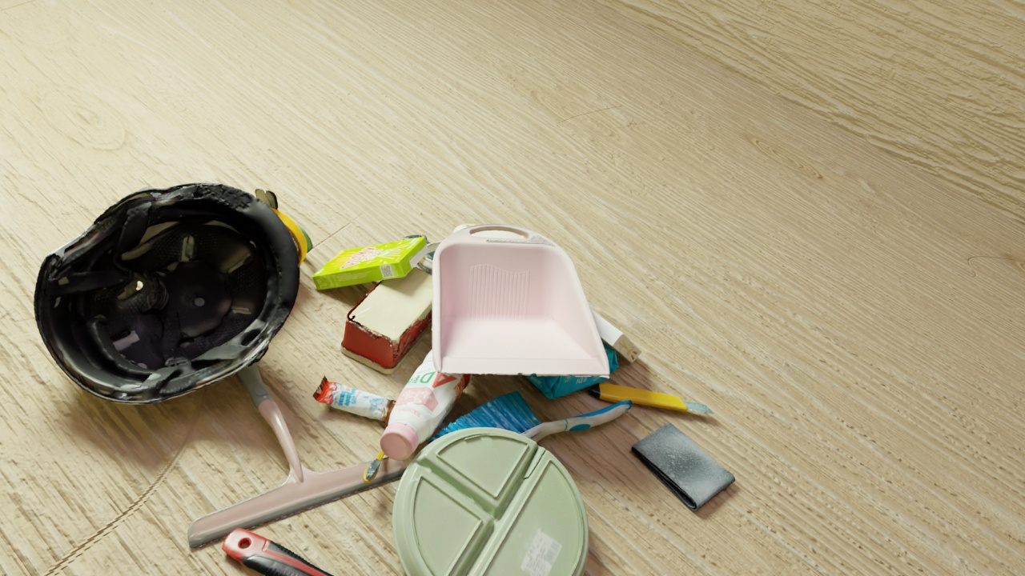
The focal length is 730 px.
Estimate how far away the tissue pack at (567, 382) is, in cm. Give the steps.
Edges: (536, 387), (617, 353)
True size ≈ 12.7 cm
Size in pixels = √((617 - 536)² + (387 - 353)²) = 88 px
Depth = focal length · true size / size in pixels = 730 · 12.7 / 88 = 105.4 cm
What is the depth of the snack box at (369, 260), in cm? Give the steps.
Edges: (312, 278), (422, 257)
True size ≈ 16.3 cm
Size in pixels = √((422 - 312)² + (278 - 257)²) = 112 px
Depth = focal length · true size / size in pixels = 730 · 16.3 / 112 = 106.2 cm
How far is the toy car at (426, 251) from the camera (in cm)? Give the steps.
Edges: (422, 234), (422, 270)
True size ≈ 5.9 cm
Size in pixels = 270 - 234 = 36 px
Depth = focal length · true size / size in pixels = 730 · 5.9 / 36 = 119.6 cm
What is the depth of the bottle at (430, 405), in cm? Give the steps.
Edges: (444, 372), (388, 457)
True size ≈ 12.5 cm
Size in pixels = √((444 - 388)² + (457 - 372)²) = 102 px
Depth = focal length · true size / size in pixels = 730 · 12.5 / 102 = 89.5 cm
